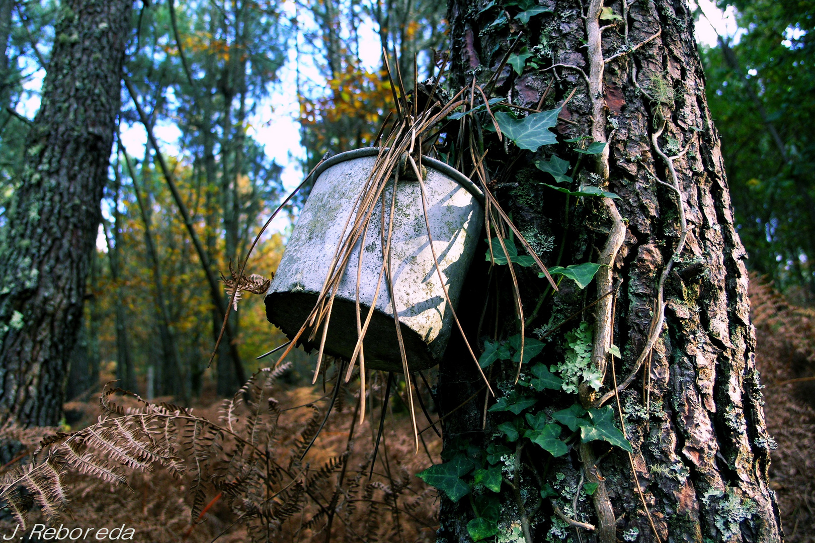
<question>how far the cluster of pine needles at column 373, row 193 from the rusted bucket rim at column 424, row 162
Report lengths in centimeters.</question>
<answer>7 cm.</answer>
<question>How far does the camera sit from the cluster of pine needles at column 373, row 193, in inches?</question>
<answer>20 in.</answer>
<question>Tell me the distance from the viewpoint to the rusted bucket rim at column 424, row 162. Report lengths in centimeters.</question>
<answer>52 cm.</answer>
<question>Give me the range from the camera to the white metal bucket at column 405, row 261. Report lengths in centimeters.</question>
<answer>48 cm.</answer>
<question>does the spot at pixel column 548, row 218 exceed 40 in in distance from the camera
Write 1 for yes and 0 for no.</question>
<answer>0</answer>
